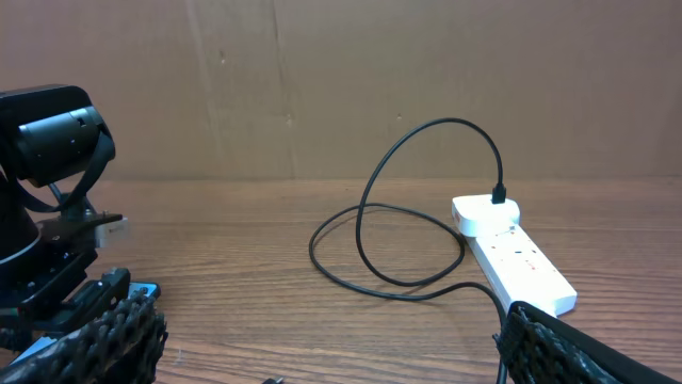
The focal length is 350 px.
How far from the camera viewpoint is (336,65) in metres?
0.56

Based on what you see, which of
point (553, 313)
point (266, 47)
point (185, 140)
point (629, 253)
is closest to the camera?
point (553, 313)

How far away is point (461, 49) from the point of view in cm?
52.1

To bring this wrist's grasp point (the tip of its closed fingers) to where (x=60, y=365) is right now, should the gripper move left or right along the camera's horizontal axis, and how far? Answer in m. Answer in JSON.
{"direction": "left", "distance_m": 0.049}

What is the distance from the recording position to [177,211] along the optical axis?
0.57m

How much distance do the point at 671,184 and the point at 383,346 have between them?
1.797 ft

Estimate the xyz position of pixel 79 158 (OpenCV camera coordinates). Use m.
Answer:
(-0.202, -0.025, 0.268)

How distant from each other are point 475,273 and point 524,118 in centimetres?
30.6

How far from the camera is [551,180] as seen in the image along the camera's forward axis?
57.1 cm

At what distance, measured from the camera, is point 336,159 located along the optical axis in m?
0.63

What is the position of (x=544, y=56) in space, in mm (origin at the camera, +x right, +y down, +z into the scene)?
(305, -200, 508)

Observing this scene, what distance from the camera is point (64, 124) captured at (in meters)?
0.26

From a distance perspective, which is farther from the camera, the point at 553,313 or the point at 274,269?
the point at 274,269

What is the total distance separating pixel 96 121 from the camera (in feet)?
0.90

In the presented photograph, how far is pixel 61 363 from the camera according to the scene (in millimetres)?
61

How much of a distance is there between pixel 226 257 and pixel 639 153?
2.127ft

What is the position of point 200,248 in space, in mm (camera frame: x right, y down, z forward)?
(-184, 77, 463)

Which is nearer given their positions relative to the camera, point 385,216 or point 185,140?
point 385,216

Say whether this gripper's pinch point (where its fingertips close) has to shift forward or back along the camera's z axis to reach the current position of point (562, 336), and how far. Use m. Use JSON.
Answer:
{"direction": "back", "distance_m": 0.021}

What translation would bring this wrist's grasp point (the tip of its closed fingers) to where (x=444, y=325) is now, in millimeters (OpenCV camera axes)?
(99, 90, 224)

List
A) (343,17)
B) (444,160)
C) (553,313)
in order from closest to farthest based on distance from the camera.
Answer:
(553,313)
(343,17)
(444,160)

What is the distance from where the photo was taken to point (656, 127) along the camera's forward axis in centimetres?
52.6

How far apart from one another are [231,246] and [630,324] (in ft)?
1.42

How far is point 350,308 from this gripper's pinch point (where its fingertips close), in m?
0.27

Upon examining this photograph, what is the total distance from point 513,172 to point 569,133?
0.332ft

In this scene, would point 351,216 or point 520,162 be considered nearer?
point 351,216

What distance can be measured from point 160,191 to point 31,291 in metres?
0.41
